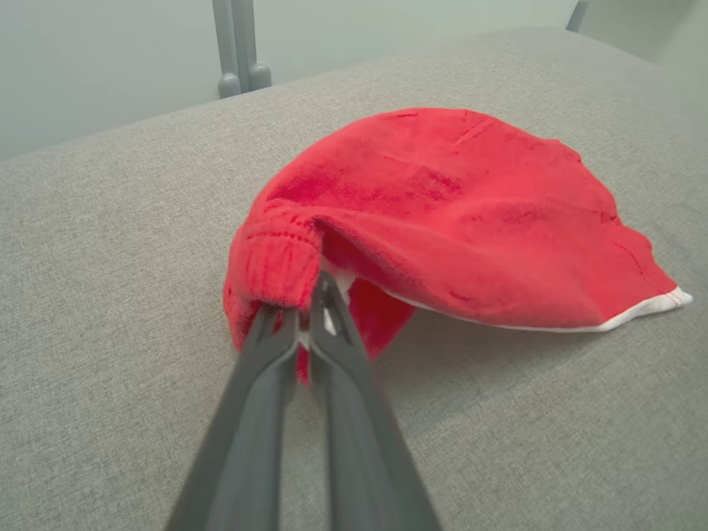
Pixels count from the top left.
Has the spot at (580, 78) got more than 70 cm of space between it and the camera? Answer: No
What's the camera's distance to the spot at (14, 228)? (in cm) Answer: About 23.8 cm
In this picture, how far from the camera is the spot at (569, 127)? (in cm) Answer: About 41.4 cm
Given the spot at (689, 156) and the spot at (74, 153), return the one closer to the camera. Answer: The spot at (74, 153)
